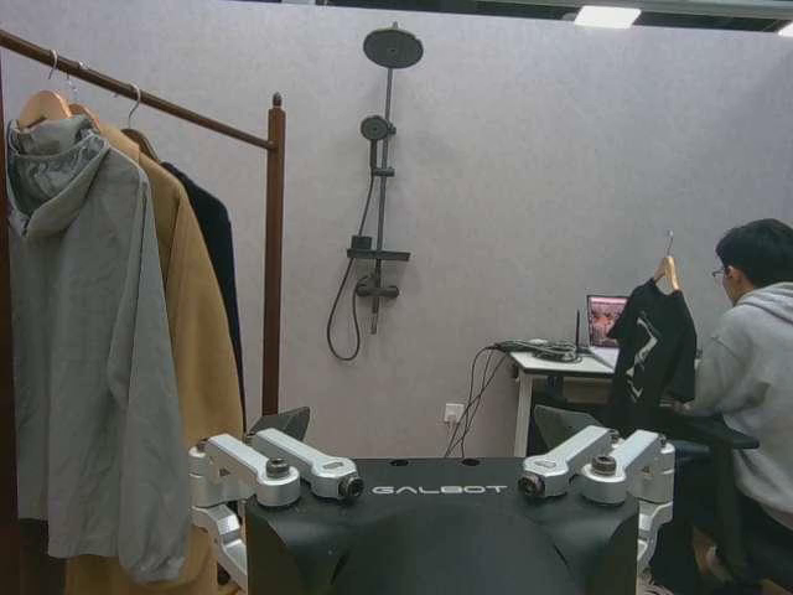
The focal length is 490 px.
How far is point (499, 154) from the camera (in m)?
2.247
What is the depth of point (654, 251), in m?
2.272
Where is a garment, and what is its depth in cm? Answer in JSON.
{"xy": [103, 461], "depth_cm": 76.4}
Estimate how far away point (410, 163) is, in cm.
225.5
